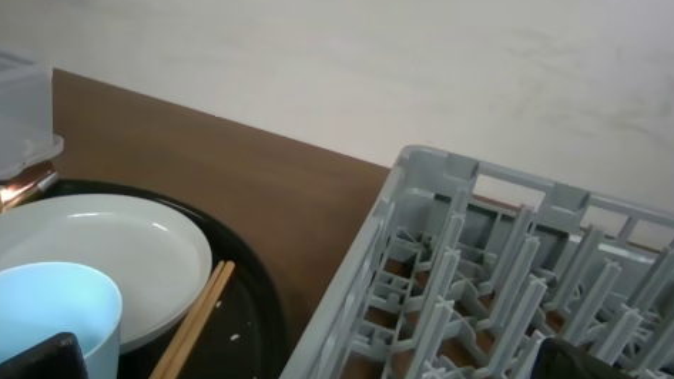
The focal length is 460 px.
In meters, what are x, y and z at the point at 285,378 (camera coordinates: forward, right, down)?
(0.183, -0.021, 0.075)

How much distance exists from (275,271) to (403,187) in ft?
0.466

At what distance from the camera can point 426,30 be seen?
57.2cm

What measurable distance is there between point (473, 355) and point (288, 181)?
0.981 feet

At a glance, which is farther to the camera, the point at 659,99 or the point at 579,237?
the point at 659,99

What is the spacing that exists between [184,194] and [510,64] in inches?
15.96

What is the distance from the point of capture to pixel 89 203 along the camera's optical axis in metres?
0.399

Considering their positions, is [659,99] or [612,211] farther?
[659,99]

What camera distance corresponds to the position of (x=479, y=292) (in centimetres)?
41.1

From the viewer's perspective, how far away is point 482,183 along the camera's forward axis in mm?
453

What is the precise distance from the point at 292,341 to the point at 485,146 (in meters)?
0.385

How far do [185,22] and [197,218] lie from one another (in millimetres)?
377

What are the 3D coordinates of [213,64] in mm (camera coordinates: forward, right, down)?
(672, -184, -185)

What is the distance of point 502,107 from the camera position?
58.1 cm

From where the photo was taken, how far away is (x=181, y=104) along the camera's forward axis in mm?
714

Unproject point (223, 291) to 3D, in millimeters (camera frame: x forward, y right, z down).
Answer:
(356, -90, 80)

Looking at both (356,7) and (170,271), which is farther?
(356,7)

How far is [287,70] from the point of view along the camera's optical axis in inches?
25.33

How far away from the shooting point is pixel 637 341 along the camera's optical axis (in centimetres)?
39.1

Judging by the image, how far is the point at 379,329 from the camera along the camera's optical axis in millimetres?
338

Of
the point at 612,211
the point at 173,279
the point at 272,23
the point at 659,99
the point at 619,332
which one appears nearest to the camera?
the point at 619,332

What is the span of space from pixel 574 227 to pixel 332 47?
0.360 m

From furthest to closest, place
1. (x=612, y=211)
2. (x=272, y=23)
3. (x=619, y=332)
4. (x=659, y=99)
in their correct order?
(x=272, y=23), (x=659, y=99), (x=612, y=211), (x=619, y=332)
